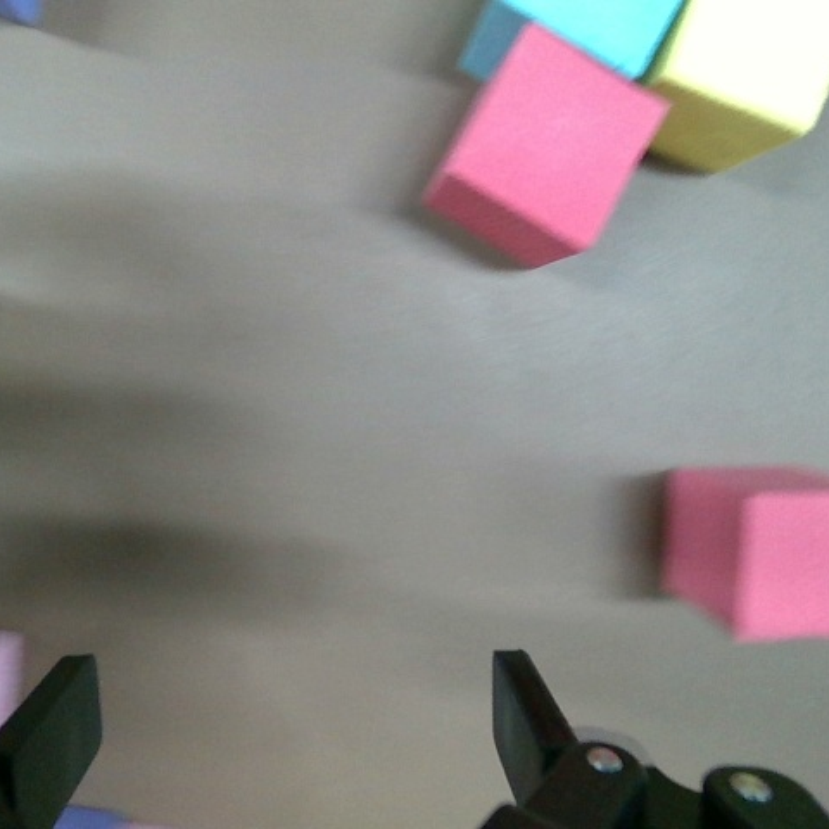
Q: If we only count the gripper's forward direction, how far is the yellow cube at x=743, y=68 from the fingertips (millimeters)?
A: 94
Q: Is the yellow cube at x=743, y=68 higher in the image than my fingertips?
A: Yep
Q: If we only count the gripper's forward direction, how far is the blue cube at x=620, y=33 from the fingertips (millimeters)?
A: 90
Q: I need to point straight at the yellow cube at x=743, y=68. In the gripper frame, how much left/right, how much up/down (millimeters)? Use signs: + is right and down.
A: +156, -176
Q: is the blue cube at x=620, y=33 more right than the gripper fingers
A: Yep
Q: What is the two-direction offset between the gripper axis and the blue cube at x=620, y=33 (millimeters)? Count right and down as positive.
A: +110, -186
